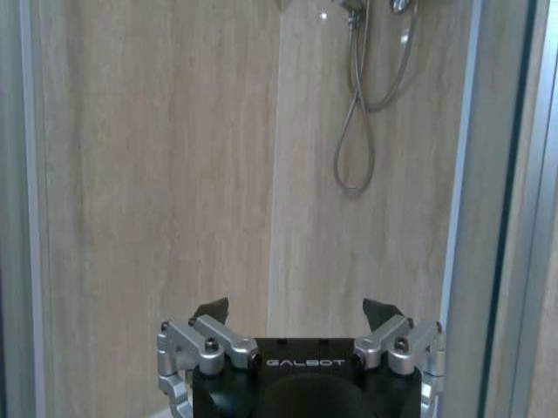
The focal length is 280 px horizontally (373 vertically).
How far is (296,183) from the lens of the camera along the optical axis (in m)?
1.106

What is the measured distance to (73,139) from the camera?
28.64 inches

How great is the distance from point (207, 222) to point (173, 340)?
2.936 ft

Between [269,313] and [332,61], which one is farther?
[269,313]

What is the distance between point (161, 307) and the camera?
3.031ft

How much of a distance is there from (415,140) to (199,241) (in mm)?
730

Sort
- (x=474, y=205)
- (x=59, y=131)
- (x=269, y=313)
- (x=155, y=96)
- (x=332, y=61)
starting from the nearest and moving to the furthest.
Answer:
1. (x=474, y=205)
2. (x=59, y=131)
3. (x=155, y=96)
4. (x=332, y=61)
5. (x=269, y=313)

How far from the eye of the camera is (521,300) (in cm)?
61.3

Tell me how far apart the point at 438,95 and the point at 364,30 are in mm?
281

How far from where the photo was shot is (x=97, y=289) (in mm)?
792

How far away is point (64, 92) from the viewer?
70.7 centimetres

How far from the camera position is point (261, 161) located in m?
1.157

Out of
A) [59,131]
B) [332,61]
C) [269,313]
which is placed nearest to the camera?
[59,131]

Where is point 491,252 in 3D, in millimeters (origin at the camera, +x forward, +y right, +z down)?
(352, 261, 38)

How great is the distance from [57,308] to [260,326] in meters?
0.720

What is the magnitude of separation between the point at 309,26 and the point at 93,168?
798 millimetres

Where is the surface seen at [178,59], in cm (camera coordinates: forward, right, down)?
(89.2, -32.4, -35.9)

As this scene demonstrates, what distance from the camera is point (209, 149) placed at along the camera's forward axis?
998 mm

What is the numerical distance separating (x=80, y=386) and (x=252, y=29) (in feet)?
3.374

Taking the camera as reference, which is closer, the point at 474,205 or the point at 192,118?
the point at 474,205

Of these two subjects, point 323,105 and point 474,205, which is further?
point 323,105

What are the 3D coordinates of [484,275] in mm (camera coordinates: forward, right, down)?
(354, 254, 60)

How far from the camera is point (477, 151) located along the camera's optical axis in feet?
1.092
